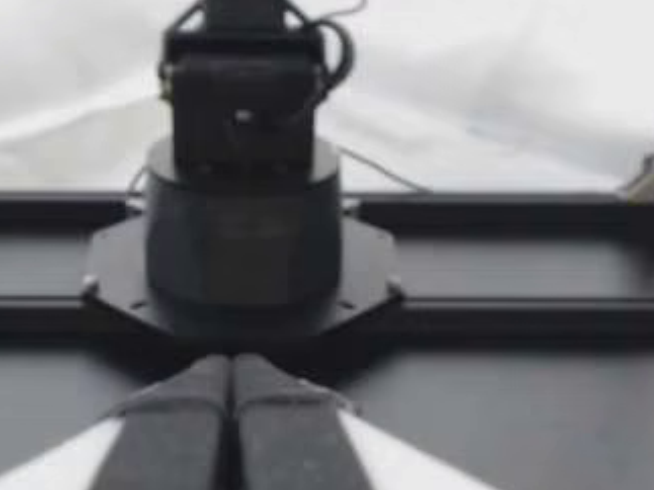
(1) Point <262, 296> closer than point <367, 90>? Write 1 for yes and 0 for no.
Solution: 1
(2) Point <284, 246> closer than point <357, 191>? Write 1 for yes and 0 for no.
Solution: 1
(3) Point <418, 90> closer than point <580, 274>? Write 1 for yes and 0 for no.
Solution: 0
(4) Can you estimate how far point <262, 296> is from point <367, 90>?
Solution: 0.403 m
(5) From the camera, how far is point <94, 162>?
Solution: 1.044 m
